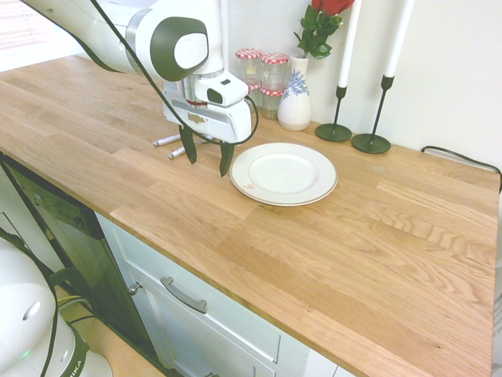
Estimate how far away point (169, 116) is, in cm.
63.4
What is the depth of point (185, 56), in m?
0.429
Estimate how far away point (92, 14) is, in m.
0.426
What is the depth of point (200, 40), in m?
0.441
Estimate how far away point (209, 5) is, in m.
0.460
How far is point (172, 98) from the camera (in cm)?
60.6
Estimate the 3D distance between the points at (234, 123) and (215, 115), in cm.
5.1
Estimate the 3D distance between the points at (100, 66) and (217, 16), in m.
0.198
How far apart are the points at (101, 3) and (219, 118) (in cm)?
23.8
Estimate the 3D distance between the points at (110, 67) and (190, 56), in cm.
13.4
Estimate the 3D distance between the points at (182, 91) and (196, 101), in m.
0.030
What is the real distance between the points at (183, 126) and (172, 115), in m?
0.030
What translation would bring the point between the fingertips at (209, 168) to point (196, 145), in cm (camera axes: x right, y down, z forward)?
-2.9, -5.0, -0.2
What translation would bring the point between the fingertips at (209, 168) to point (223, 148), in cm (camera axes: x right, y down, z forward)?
3.6, -3.4, -7.4
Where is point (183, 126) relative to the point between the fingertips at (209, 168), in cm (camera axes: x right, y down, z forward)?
-5.0, -8.4, -3.8
